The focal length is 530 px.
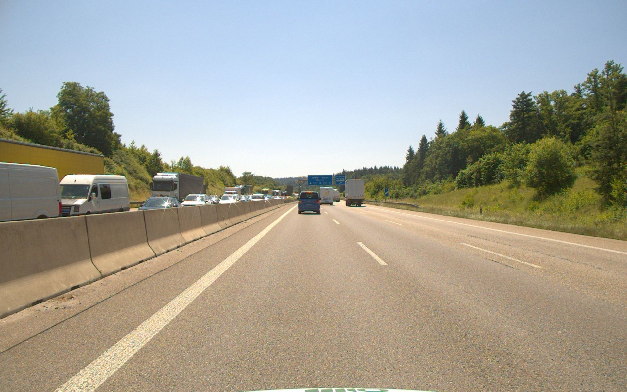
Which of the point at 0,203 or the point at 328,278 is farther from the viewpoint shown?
the point at 0,203

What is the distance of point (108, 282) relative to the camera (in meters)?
9.32

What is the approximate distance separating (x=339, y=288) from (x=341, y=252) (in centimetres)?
569

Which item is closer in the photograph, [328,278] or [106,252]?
[328,278]

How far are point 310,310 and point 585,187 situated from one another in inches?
1323

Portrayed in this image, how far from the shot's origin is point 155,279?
9580 millimetres

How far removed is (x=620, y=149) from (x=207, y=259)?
1046 inches

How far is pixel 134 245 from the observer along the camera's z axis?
1222cm

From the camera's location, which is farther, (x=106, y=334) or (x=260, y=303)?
(x=260, y=303)

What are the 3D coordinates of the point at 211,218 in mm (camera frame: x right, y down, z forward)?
(-4515, 1014, 22121)

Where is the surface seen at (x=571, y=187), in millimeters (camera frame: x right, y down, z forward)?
(17855, -389, 37190)

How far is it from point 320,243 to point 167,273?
769 centimetres

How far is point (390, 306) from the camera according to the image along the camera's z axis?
291 inches

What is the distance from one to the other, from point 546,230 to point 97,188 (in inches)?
942

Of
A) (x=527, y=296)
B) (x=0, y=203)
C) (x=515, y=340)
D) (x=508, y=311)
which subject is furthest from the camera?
(x=0, y=203)

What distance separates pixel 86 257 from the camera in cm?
955

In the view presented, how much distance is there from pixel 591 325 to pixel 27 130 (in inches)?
2868

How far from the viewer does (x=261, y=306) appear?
23.8ft

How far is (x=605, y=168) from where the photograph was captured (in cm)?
3095

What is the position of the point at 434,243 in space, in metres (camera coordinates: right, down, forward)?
(3.85, 1.60, 17.56)

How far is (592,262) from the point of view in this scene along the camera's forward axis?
12.7 meters

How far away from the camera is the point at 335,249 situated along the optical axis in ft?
50.2

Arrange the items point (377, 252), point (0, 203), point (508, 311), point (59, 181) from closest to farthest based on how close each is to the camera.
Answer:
point (508, 311)
point (377, 252)
point (0, 203)
point (59, 181)
